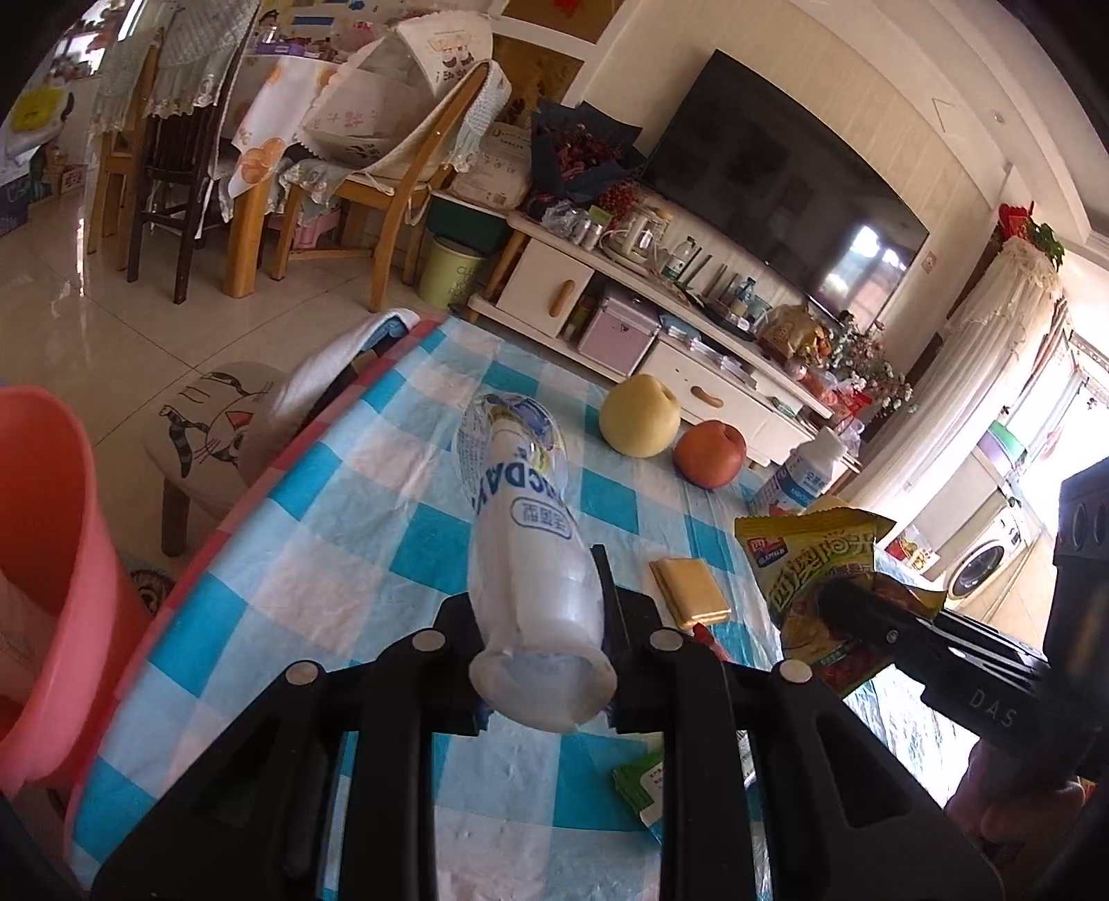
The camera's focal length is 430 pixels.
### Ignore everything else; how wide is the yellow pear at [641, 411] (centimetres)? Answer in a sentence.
The yellow pear at [641, 411] has a width of 8 centimetres.

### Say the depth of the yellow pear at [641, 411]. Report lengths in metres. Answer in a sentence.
The yellow pear at [641, 411] is at a depth of 0.38 metres.

